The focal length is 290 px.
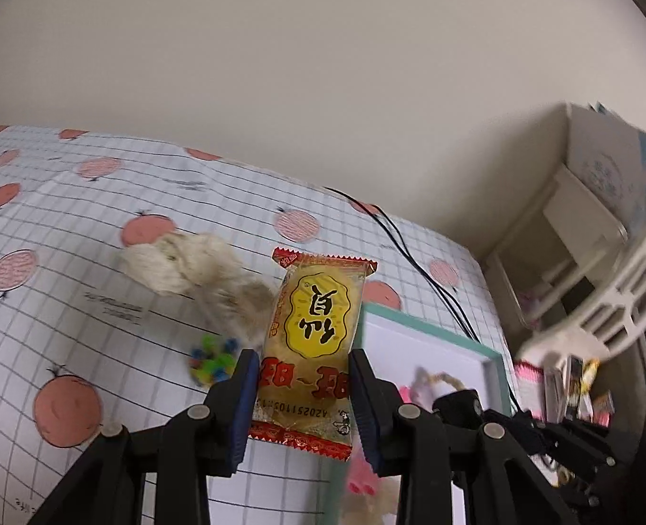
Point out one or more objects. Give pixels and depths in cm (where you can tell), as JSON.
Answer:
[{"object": "white slatted basket", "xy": [633, 284]}, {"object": "fluffy beige toy", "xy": [201, 274], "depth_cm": 24.7}, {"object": "small multicoloured toy", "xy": [213, 362], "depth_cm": 19.0}]

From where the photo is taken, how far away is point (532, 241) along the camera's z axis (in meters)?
0.562

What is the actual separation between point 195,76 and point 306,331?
464 mm

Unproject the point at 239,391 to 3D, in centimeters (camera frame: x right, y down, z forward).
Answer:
(-2.8, 4.3, 8.8)

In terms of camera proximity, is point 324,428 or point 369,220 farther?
point 369,220

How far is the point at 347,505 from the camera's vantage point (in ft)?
0.569

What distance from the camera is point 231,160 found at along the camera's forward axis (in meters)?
0.446

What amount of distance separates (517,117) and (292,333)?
21.78 inches

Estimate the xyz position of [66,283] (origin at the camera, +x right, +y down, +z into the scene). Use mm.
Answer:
(-251, 16, 205)

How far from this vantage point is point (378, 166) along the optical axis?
0.494m

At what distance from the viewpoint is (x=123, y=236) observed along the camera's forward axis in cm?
27.1

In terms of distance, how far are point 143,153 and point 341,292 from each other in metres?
0.430

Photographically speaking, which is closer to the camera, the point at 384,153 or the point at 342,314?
the point at 342,314

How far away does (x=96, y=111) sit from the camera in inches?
14.74

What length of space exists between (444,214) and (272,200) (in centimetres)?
35.1

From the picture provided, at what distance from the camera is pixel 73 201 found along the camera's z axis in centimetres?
26.9

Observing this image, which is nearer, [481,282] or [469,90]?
[469,90]

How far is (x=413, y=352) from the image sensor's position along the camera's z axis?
12.40 inches
